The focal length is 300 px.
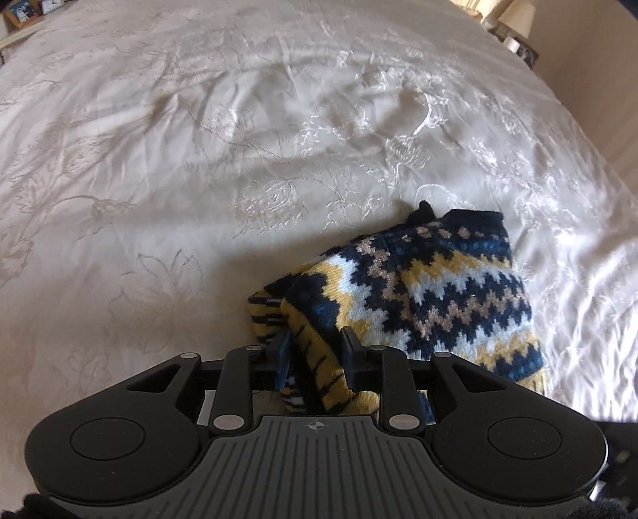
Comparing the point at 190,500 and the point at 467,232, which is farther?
the point at 467,232

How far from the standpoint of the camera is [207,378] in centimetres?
8.8

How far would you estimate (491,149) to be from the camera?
0.35 metres

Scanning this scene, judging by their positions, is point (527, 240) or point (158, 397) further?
point (527, 240)

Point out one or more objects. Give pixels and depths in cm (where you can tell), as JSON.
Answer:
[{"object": "embroidered white bedspread", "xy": [199, 159], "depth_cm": 20.9}, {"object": "bedside lamp", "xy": [514, 15]}, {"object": "small knitted sweater", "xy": [434, 295], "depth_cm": 16.9}]

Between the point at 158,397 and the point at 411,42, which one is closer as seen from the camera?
the point at 158,397

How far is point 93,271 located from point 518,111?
0.78 meters

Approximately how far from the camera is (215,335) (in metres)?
0.16

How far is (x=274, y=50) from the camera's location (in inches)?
12.56

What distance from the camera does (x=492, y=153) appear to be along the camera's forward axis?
341 millimetres

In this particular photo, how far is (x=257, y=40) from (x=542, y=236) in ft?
1.53

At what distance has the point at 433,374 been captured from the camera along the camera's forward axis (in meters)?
0.09

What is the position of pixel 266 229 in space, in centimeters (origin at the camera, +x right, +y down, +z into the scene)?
(-3.4, -2.5, 19.8)

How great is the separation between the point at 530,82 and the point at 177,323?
3.781 ft

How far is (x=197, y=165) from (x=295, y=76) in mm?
185

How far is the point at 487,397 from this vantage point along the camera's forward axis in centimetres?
6.2

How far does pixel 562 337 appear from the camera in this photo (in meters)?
0.23

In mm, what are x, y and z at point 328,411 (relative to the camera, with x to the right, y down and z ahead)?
(5, 70, 130)
